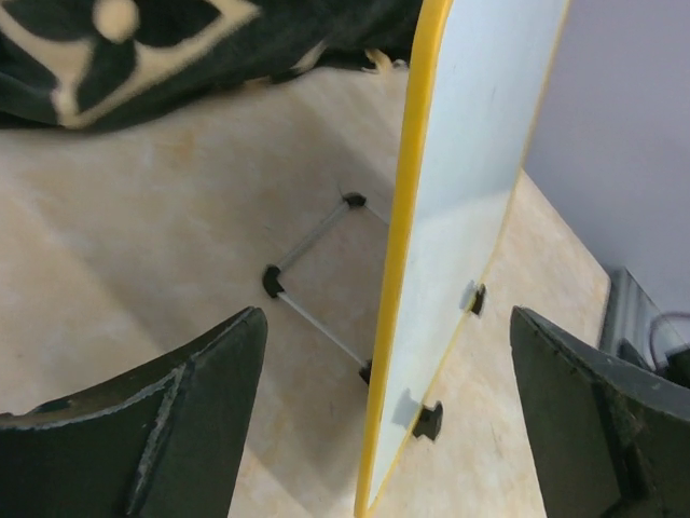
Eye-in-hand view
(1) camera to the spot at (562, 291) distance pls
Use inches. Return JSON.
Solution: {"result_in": 24.3}
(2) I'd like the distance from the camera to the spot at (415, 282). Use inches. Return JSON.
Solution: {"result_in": 7.0}
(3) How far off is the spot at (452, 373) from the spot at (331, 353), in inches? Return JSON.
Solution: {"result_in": 5.0}
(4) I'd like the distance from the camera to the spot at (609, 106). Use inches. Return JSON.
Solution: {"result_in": 27.9}
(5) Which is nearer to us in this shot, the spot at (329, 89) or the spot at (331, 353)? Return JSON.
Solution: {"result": "spot at (331, 353)"}
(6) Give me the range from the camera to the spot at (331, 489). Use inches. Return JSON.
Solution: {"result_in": 11.6}
